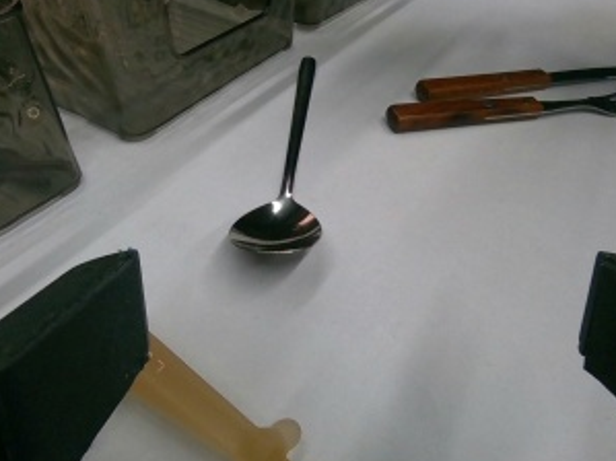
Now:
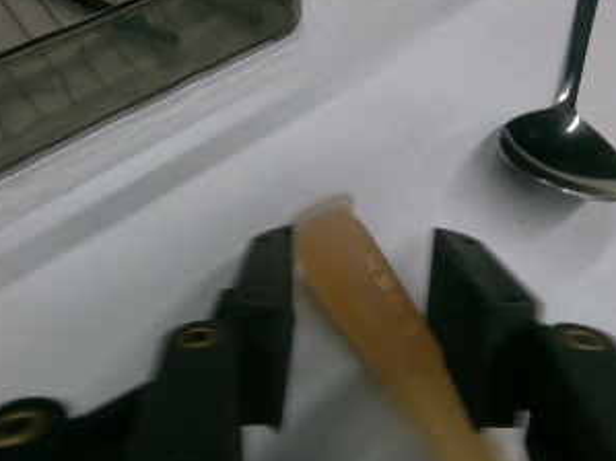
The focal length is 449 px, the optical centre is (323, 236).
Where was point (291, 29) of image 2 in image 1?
[75, 185]
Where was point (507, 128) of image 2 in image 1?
[240, 220]
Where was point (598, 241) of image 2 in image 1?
[315, 281]
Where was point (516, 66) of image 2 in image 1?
[251, 178]
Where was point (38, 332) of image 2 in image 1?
out of view
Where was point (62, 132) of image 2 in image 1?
out of view
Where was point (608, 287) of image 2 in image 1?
[324, 309]
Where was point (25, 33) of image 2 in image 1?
out of view
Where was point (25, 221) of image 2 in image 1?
out of view
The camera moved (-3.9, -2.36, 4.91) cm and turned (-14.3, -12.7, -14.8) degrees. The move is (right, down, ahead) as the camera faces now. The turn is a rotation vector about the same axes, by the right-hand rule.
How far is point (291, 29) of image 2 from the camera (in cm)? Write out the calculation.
Match in image 1: (75, 185)
Lens distortion: small
With the camera's turn undone = (75, 185) rotated by (14.3, 12.7, 14.8) degrees = (213, 26)
Disparity in x = 213 - 291 = -78 px
Pixels from centre = 213 - 323 = -110 px
Depth = (focal length · move right - pixels from centre · move ahead) / disparity = (449 · (-3.9) - (-110) · 4.91) / (-78) = (-1751.1 - (-540.1)) / (-78) = -1211 / (-78) = 15.5 cm
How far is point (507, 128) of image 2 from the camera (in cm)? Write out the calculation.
Match in image 1: (240, 220)
Lens distortion: small
With the camera's turn undone = (240, 220) rotated by (14.3, 12.7, 14.8) degrees = (360, 98)
Disparity in x = 360 - 507 = -147 px
Pixels from centre = 360 - 323 = 37 px
Depth = (focal length · move right - pixels from centre · move ahead) / disparity = (449 · (-3.9) - 37 · 4.91) / (-147) = (-1751.1 - 181.67) / (-147) = -1932.77 / (-147) = 13.1 cm
